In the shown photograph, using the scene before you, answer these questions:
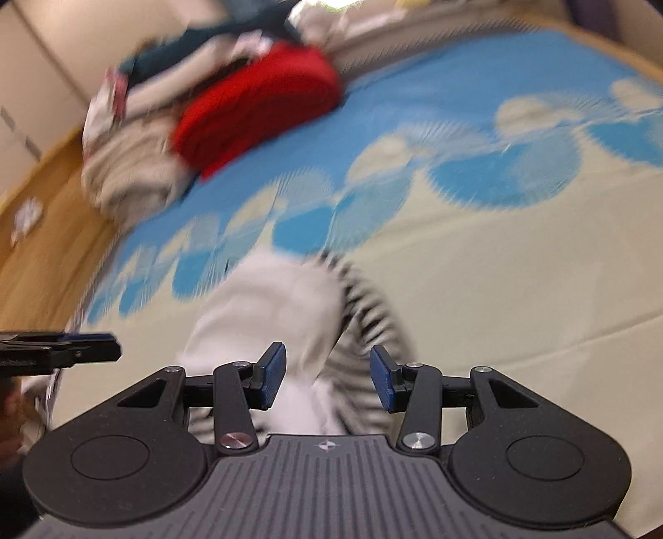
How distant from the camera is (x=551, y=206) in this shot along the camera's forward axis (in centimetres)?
31.1

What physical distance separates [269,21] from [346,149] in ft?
2.026

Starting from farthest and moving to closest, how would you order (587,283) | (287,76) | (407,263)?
(287,76) → (407,263) → (587,283)

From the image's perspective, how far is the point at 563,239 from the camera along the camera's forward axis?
27.8 cm

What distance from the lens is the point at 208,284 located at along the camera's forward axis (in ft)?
1.885

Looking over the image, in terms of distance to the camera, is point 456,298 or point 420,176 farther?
point 420,176

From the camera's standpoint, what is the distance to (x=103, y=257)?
1145mm

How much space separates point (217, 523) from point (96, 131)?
1.419 m

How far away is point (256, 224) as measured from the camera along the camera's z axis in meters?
0.624

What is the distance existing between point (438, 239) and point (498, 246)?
3.11 inches

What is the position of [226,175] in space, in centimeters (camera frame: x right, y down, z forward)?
(-33.9, -33.1, 91.6)

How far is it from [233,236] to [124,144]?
0.788 m

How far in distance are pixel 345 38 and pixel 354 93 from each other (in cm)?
43.4

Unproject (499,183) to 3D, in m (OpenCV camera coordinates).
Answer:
(0.237, -0.134, 0.376)

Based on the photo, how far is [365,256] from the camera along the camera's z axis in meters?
0.417

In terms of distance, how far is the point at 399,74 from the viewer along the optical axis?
31.94 inches

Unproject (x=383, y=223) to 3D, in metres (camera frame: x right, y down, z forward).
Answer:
(0.074, -0.080, 0.442)

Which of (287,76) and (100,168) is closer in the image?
(287,76)

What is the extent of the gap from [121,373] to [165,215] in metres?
0.649

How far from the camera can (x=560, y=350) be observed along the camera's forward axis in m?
0.219

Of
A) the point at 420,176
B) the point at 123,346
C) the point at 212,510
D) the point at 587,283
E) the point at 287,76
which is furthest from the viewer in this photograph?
the point at 287,76

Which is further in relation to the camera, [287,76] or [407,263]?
[287,76]

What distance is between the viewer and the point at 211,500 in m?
0.039
